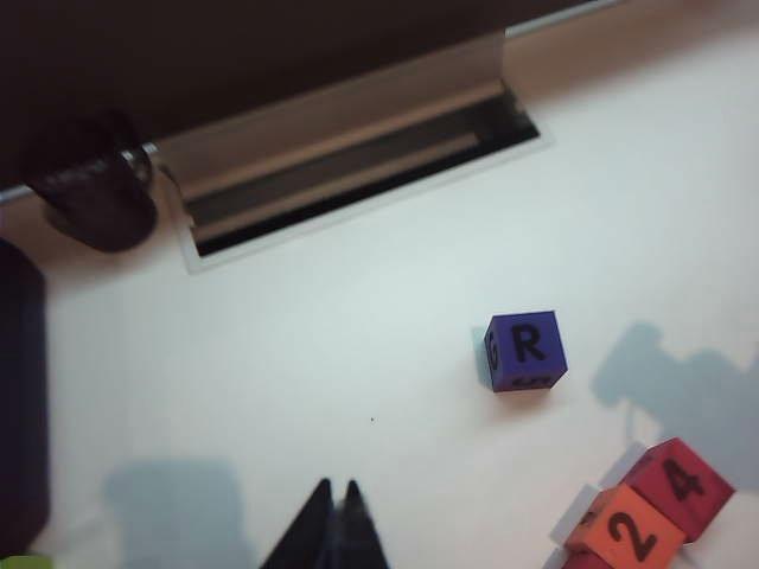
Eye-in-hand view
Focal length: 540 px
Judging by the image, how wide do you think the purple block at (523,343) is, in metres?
0.061 m

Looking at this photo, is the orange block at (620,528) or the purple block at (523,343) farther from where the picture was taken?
the purple block

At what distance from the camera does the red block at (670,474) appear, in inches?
15.1 in

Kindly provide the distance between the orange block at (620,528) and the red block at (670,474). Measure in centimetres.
5.4 cm

